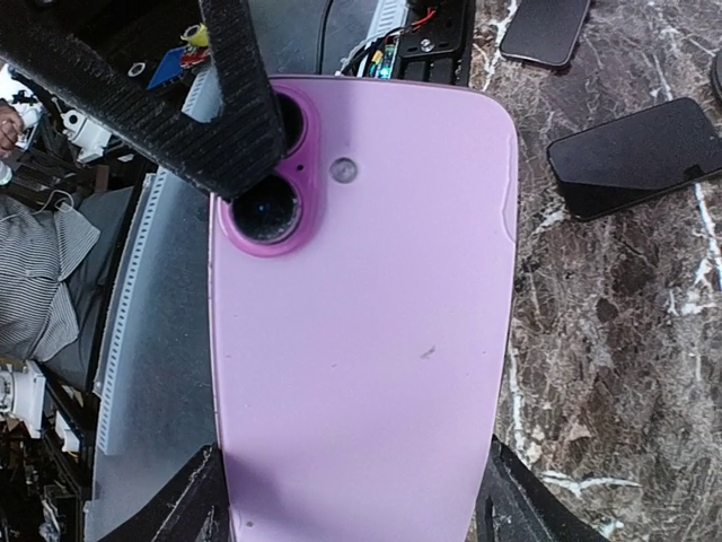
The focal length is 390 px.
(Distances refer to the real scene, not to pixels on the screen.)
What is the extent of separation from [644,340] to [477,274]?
0.215 m

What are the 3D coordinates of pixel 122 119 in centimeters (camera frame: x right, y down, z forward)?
(-4.5, -3.0, 6.3)

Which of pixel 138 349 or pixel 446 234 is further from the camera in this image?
pixel 138 349

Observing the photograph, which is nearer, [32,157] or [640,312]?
[640,312]

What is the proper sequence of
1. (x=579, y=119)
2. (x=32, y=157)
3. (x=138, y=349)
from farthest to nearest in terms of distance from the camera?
(x=32, y=157)
(x=138, y=349)
(x=579, y=119)

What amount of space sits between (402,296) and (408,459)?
40mm

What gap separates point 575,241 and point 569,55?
0.567 ft

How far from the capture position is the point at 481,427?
3.39 inches

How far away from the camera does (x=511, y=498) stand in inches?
2.80

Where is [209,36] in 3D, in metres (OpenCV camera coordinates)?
(-0.029, -0.049, 0.066)

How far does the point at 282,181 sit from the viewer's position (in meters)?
0.076

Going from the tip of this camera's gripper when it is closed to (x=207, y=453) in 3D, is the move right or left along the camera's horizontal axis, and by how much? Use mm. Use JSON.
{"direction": "left", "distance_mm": 36}

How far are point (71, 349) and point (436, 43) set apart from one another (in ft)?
2.765

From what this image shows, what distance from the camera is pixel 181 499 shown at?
0.066 metres

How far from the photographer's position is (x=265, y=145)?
2.78 inches

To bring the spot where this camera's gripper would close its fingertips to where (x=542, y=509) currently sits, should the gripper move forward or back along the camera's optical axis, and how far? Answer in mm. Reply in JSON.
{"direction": "back", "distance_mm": 34}

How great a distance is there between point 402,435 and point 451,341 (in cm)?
2.5

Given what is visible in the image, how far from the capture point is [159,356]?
45.6cm

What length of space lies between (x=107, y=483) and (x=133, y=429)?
148 mm

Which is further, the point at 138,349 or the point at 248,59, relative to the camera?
the point at 138,349

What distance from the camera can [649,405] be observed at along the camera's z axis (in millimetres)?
194

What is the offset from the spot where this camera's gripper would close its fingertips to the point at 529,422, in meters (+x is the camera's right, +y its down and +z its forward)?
(0.124, 0.052, 0.141)

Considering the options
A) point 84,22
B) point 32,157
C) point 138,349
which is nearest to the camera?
point 84,22

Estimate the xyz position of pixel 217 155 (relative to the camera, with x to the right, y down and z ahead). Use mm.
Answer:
(-25, -22, 69)

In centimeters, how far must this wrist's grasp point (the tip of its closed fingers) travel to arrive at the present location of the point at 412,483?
1.7

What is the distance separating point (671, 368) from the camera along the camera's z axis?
0.192m

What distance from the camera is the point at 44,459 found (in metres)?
2.237
